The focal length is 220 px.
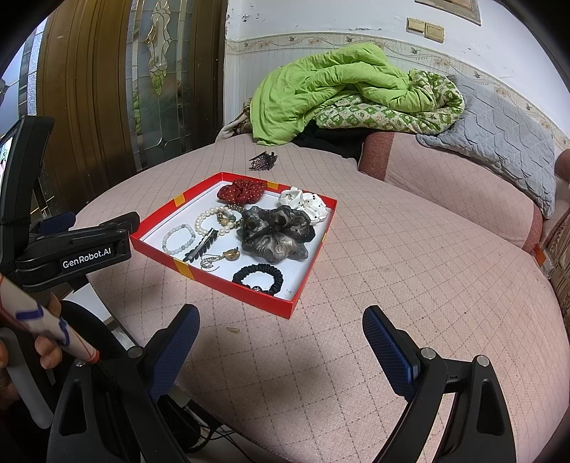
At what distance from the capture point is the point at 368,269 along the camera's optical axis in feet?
0.999

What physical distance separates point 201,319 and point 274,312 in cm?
8.0

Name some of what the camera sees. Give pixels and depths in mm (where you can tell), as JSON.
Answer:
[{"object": "red tray", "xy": [274, 305], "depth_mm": 219}, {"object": "pale green bead bracelet", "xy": [178, 239]}, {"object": "grey-black scrunchie", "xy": [276, 235], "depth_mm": 279}, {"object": "pendant necklace", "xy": [227, 255]}, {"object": "black hair tie", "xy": [258, 280]}]

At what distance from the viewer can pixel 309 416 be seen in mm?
151

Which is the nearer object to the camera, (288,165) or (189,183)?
(189,183)

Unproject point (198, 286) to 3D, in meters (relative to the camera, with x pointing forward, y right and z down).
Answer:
(0.248, -0.100, 0.049)

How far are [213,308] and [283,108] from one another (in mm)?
698

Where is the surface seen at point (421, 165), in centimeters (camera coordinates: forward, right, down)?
(55.3, 44.1, -25.5)

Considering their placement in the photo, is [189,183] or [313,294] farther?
[189,183]

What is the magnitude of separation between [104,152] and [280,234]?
2.935 ft

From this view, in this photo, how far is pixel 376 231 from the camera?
0.382 m

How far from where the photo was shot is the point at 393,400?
15.3cm

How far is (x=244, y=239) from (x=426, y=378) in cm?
25.8

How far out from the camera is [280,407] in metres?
0.157

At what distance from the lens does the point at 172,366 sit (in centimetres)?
7.3

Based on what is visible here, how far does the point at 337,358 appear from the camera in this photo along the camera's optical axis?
0.194 meters

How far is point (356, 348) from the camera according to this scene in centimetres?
20.3

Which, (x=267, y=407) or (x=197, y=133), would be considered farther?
(x=197, y=133)
